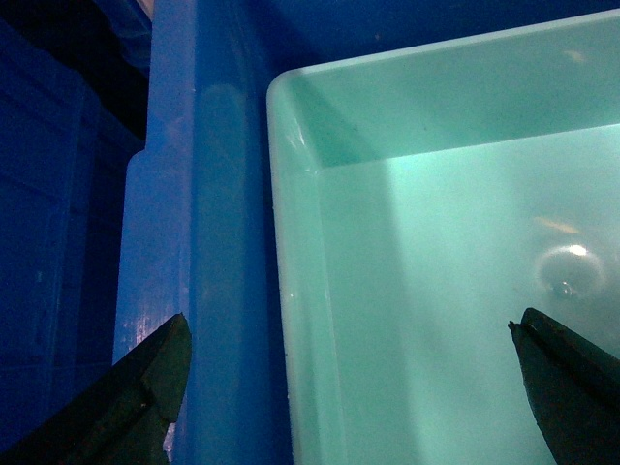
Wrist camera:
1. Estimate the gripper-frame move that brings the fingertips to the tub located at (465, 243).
Go 7.9 centimeters right, 5.2 centimeters down and 13.0 centimeters forward.
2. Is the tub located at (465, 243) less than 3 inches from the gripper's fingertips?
no
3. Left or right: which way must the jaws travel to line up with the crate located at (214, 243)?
Left, no doubt.
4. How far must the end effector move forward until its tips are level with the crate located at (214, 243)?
Something like 3.2 centimeters.
